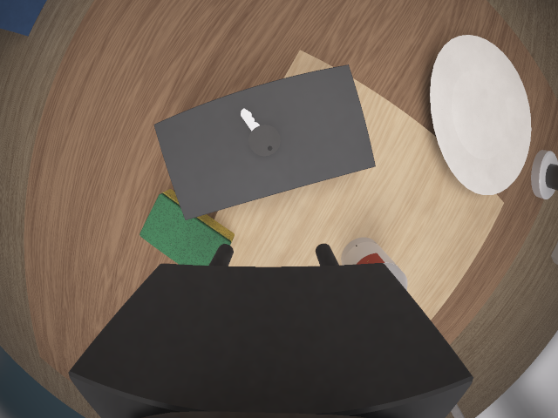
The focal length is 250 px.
The segment joining the spot at column 209, row 126 and the plate located at column 479, row 114 has a length of 34 centimeters.
From where the picture was taken, the sponge located at column 182, row 233 is about 26 centimeters away.
Relative to the camera, the spot at column 209, row 126 sits at a depth of 20 centimeters.
The sponge located at column 182, row 233 and the box located at column 302, row 157 are 15 centimeters apart.
Relative to the camera, the box located at column 302, row 157 sits at a depth of 21 centimeters.
The vector from the spot at column 554, row 256 to the spot at column 500, row 166 has a length of 236 centimeters.
Measured from the camera, the farther of the spot at column 554, row 256 and the plate located at column 479, row 114 is the spot at column 554, row 256.
Relative to the camera, the spot at column 500, row 166 sits at a depth of 26 centimeters.
